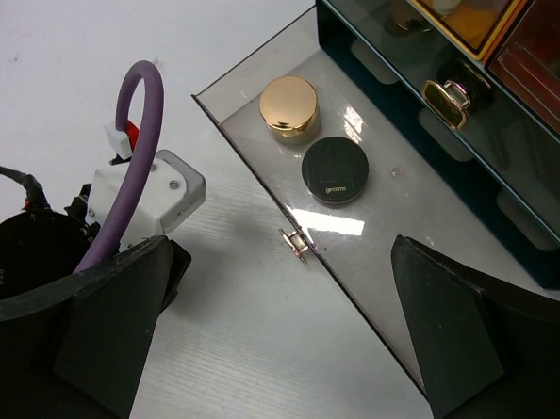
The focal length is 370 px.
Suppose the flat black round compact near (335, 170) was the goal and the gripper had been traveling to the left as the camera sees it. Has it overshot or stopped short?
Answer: Overshot.
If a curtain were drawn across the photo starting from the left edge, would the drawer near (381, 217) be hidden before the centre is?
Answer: No.
